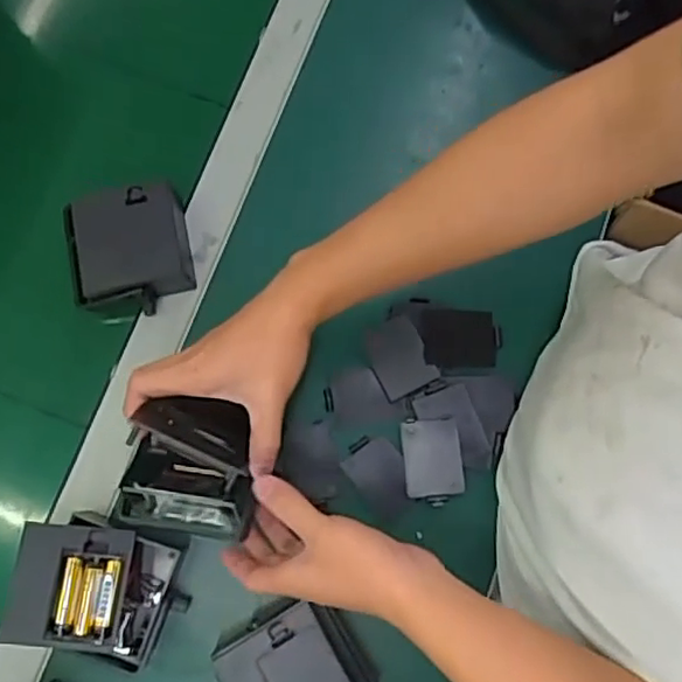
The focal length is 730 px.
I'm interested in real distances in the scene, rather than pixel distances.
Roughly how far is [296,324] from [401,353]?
14.9 centimetres

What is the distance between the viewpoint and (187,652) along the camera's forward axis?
55.4 centimetres

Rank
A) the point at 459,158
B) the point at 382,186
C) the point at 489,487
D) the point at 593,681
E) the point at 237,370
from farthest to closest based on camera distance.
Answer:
1. the point at 382,186
2. the point at 489,487
3. the point at 237,370
4. the point at 459,158
5. the point at 593,681

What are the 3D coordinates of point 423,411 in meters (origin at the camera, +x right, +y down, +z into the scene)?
(0.067, 0.057, 0.589)

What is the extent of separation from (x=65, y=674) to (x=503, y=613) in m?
0.346

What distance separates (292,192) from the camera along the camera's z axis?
24.35 inches

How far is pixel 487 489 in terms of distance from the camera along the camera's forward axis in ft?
1.874

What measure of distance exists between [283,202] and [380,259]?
198mm

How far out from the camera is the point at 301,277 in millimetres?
466

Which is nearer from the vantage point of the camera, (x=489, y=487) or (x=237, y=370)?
(x=237, y=370)

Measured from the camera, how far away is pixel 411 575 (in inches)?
16.86

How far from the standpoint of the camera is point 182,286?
1.944 ft

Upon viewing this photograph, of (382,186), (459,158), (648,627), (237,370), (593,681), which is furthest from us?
(382,186)

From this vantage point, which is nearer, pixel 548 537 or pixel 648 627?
pixel 648 627

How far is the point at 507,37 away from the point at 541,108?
0.290 m

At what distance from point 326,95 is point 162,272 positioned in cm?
21.8

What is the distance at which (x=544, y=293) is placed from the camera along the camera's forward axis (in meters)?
0.582

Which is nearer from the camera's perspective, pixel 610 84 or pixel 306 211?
pixel 610 84

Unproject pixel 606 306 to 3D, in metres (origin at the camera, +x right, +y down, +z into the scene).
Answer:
(0.150, -0.019, 0.410)

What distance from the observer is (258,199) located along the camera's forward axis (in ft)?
2.014

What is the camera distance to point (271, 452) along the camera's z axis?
0.477 metres

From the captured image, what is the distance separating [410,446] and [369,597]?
17.2 cm

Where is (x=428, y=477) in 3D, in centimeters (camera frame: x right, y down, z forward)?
(6.9, 10.8, 57.9)
